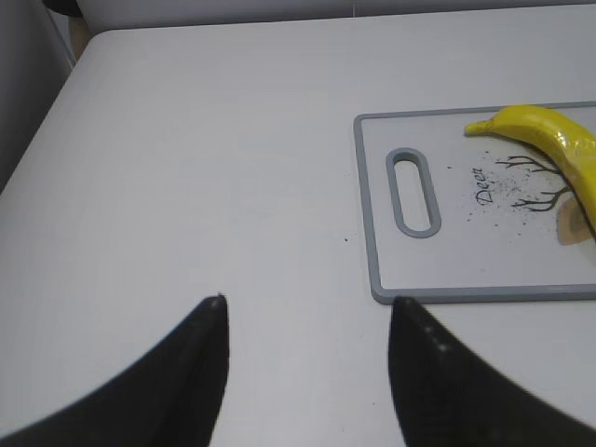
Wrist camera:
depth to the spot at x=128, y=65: 0.614 m
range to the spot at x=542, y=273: 0.374 m
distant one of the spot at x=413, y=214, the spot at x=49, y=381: the spot at x=413, y=214
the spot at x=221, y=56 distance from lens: 0.613 m
